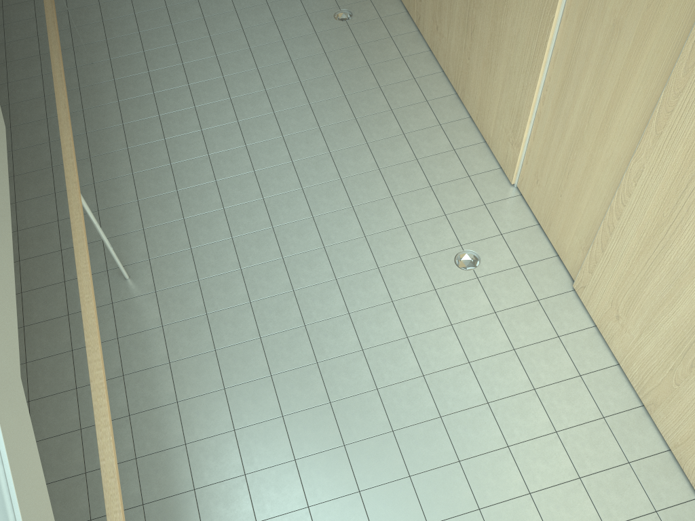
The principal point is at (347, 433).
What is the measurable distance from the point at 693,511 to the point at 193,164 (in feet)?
14.7

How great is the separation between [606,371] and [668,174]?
4.14ft

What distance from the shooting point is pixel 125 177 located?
4.77 m

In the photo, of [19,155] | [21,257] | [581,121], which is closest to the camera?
[581,121]

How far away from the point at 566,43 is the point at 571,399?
2121mm

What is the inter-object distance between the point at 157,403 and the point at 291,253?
152 cm

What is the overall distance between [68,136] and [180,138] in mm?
1401

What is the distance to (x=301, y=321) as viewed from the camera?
4.06 m

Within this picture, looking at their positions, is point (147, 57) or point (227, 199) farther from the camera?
point (147, 57)

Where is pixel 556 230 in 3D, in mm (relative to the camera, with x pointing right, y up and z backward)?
(1492, 1445, -4123)

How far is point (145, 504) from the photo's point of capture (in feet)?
11.6

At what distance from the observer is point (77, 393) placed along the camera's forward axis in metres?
3.90

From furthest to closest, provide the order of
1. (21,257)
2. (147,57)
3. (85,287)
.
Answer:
(147,57) > (21,257) > (85,287)

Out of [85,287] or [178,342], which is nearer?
[85,287]

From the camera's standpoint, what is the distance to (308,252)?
4.33 meters

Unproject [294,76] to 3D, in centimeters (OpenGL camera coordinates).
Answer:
(-48, 323, -522)

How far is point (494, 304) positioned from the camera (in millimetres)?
4047

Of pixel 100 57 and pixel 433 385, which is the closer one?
pixel 433 385

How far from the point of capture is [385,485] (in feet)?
11.5

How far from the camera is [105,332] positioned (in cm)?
411

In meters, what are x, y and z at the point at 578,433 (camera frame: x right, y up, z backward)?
(1.44, 0.00, -3.60)

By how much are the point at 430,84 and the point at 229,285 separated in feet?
8.84

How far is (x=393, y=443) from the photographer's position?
143 inches
